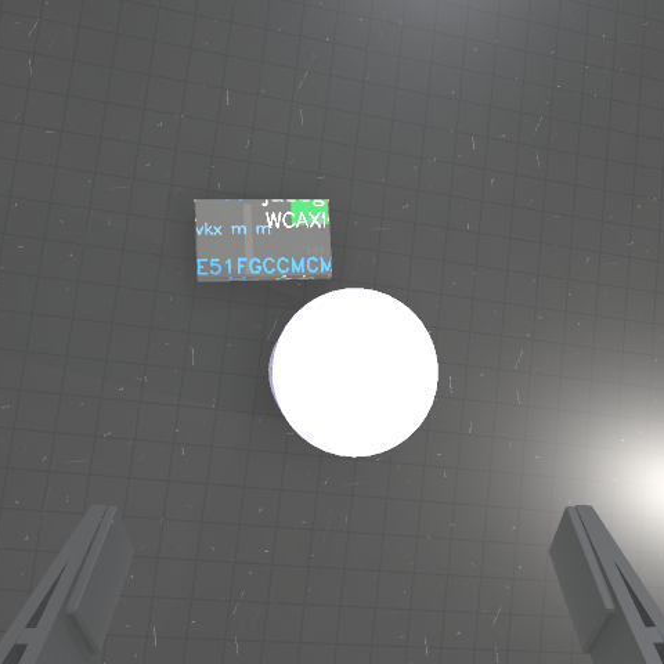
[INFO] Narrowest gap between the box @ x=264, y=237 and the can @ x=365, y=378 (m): 0.022
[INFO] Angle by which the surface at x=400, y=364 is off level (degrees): 0
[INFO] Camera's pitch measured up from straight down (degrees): 8
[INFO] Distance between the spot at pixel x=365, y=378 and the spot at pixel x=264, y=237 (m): 0.136
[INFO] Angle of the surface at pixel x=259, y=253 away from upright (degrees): 90
